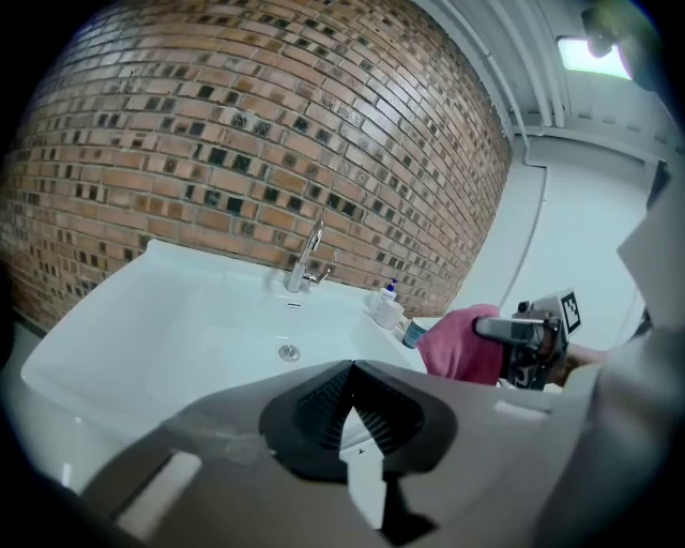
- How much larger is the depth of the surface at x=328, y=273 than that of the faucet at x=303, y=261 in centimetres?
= 13.7
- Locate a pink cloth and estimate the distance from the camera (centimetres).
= x=460, y=345, 18.9 cm
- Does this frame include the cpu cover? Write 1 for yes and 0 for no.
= 0
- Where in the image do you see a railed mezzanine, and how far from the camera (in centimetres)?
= railed mezzanine not found
